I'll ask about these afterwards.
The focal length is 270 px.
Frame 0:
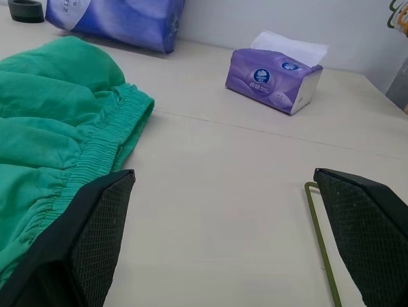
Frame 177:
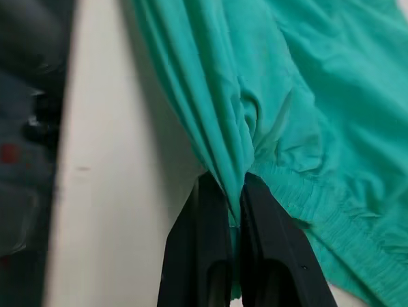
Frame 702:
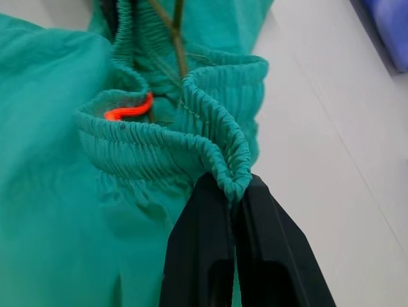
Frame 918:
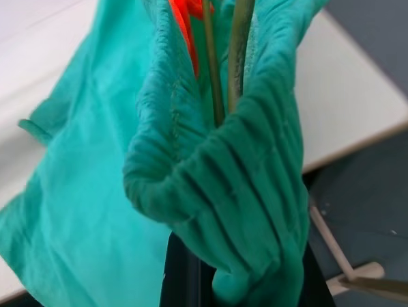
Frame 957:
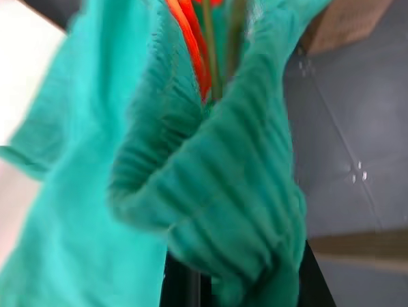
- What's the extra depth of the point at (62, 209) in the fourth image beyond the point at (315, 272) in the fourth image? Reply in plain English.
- It's 168 millimetres farther away.
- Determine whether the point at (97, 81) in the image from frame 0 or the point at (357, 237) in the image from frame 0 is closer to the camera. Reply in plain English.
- The nearer one is the point at (357, 237) in the image from frame 0.
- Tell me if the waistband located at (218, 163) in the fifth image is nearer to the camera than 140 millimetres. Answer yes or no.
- yes
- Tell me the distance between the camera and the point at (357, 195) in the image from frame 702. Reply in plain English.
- That's 334 millimetres.
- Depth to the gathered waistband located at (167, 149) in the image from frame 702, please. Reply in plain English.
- I'd estimate 98 millimetres.
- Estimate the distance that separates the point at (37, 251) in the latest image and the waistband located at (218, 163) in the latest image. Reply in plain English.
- That's roughly 188 millimetres.
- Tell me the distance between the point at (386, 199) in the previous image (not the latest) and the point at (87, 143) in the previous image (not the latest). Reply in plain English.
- roughly 1053 millimetres
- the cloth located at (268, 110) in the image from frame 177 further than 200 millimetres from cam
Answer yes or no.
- no
